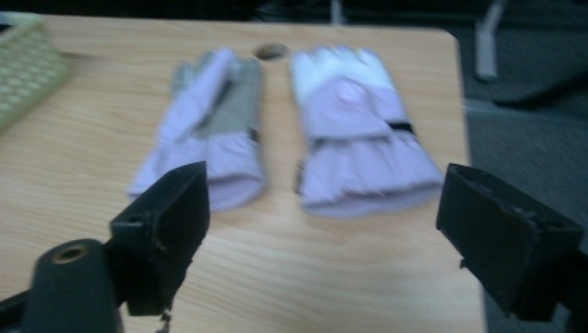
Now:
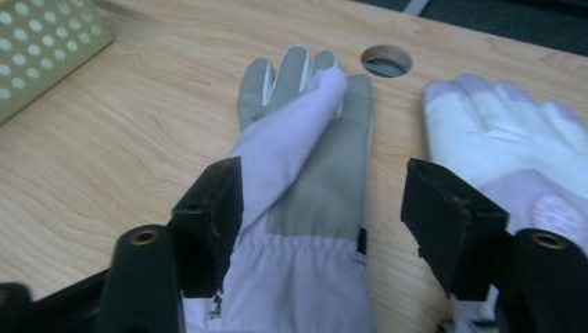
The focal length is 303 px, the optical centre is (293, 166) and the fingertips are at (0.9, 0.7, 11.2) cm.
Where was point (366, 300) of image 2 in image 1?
[253, 155]
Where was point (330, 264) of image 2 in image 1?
[231, 143]
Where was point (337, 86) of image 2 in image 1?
[226, 58]
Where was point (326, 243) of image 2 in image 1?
[228, 136]
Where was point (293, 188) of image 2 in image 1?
[211, 118]
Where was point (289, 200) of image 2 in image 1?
[208, 124]
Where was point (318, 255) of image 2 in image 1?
[224, 142]
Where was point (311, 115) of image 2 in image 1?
[212, 75]
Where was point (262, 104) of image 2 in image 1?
[183, 83]
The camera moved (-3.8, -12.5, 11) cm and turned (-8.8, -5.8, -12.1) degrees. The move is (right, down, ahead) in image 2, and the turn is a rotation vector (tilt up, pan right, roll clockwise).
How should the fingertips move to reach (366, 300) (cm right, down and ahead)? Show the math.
In image 1: (253, 155)
Lens distortion: small
With the camera's turn undone = (253, 155) rotated by (8.8, 5.8, 12.1) degrees = (291, 103)
Parallax in y = 103 - 300 = -197 px
Pixels from centre = 103 - 166 = -63 px
Depth = (focal length * move down - pixels from centre * move ahead) / parallax = (303 * (-12.5) - (-63) * 11) / (-197) = (-3787.5 - (-693)) / (-197) = -3094.5 / (-197) = 15.7 cm
Right of the camera = (x - centre x) * depth / focal length = (366 - 293) * 15.7 / 303 = 3.8 cm
Down from the camera = (y - centre y) * depth / focal length = (300 - 166) * 15.7 / 303 = 6.9 cm
From the fingertips = (right, down, depth) - fingertips = (3.8, 6.9, 15.7) - (0.9, 0.7, 11.2) = (2.9, 6.2, 4.5) cm
Between the fingers? no
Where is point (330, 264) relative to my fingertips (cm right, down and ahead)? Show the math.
In image 1: (231, 143)
Lens distortion: small
With the camera's turn undone = (231, 143) rotated by (8.8, 5.8, 12.1) degrees = (272, 87)
Parallax in y = 87 - 264 = -177 px
Pixels from centre = 87 - 166 = -79 px
Depth = (focal length * move down - pixels from centre * move ahead) / parallax = (303 * (-12.5) - (-79) * 11) / (-177) = (-3787.5 - (-869)) / (-177) = -2918.5 / (-177) = 16.5 cm
Right of the camera = (x - centre x) * depth / focal length = (330 - 293) * 16.5 / 303 = 2.0 cm
Down from the camera = (y - centre y) * depth / focal length = (264 - 166) * 16.5 / 303 = 5.3 cm
From the fingertips = (right, down, depth) - fingertips = (2.0, 5.3, 16.5) - (0.9, 0.7, 11.2) = (1.1, 4.6, 5.3) cm
Between the fingers? no
